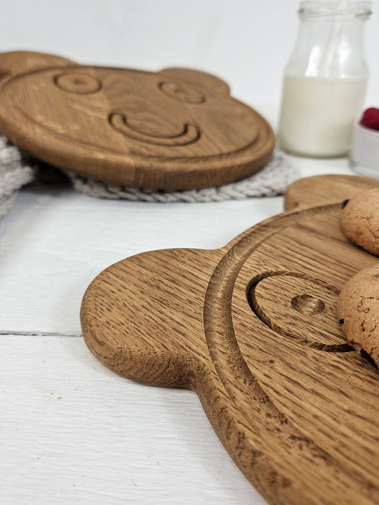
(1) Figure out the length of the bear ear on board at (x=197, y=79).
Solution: 7.2 cm
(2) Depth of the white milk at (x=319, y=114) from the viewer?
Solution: 68.1 cm
